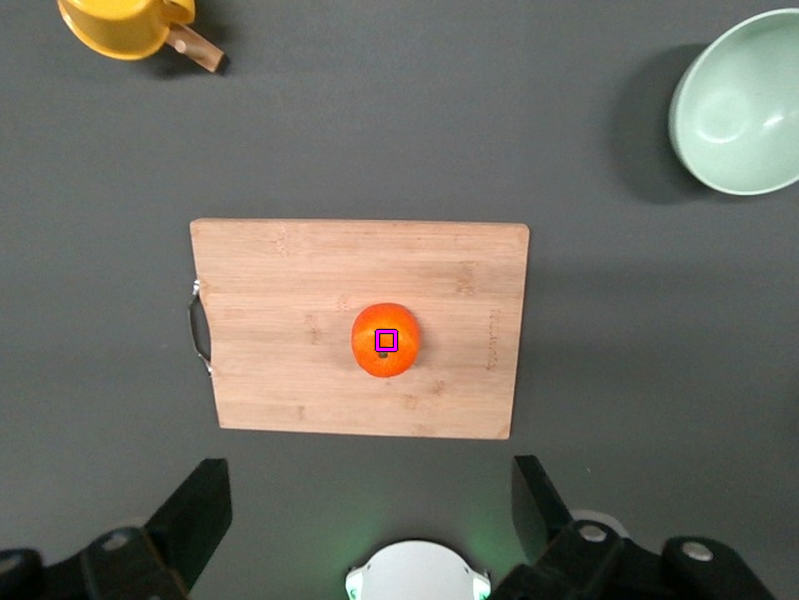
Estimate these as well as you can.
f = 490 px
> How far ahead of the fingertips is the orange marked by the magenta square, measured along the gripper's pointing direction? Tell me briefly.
Approx. 28.2cm.
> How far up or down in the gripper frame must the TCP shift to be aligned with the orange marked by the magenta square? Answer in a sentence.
That's 0.5cm up, gripper frame.
